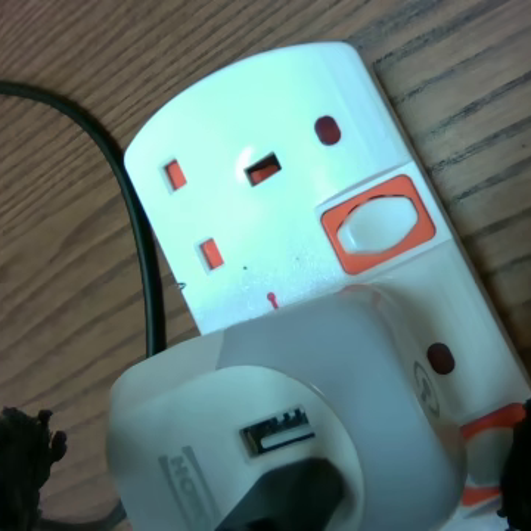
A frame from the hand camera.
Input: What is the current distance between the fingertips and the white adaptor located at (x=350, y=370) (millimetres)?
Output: 29
